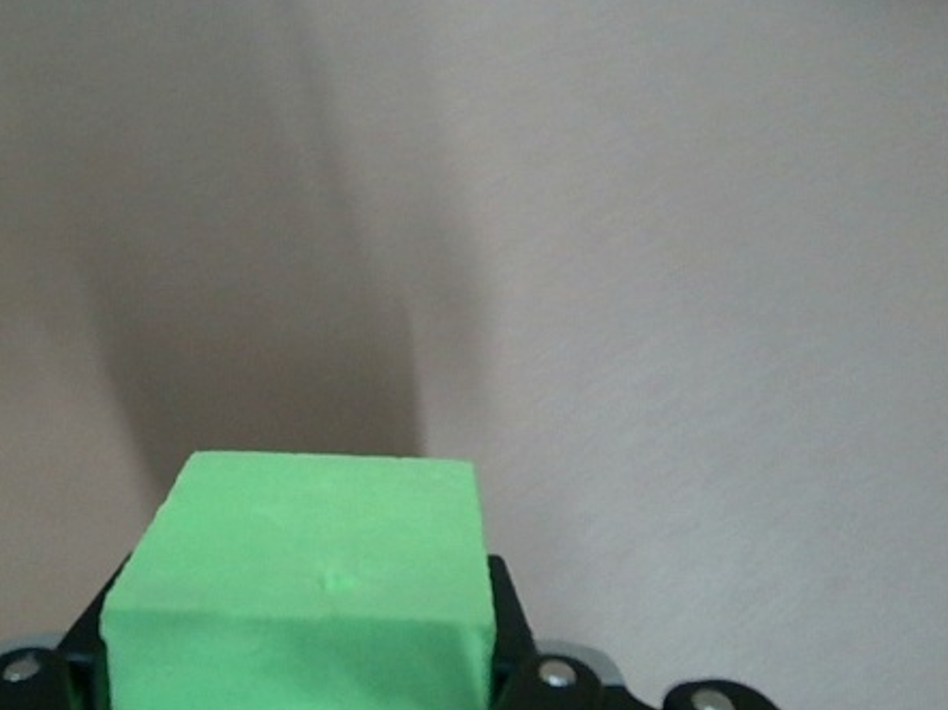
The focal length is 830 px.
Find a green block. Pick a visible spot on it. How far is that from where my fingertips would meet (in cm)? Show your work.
Where the fingertips would meet: at (316, 619), depth ≈ 16.4 cm
Green block: at (298, 623), depth ≈ 11.9 cm
Ahead = object depth - fingertip depth = 11.9 - 16.4 = -4.5 cm
Right of the fingertips ≈ 0.0 cm
Down from the fingertips ≈ -1.7 cm
Total distance = √(ahead² + right² + down²) = √((-4.5)² + 0.0² + (-1.7)²) = 4.8 cm
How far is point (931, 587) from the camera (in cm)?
20.5
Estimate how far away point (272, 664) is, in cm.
11.9
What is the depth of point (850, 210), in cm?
19.4
